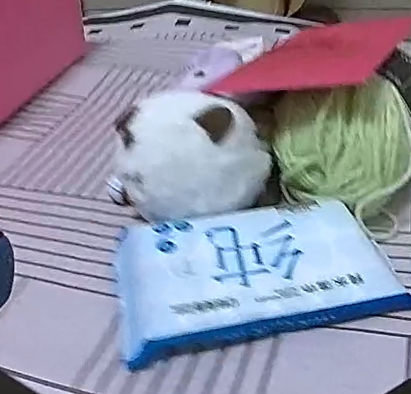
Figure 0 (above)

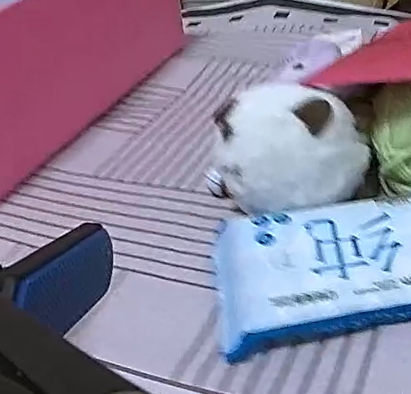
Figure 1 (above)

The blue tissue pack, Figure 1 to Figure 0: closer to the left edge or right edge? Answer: Left edge
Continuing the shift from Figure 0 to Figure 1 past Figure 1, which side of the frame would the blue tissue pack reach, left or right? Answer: Right
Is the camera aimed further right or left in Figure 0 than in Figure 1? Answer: Right
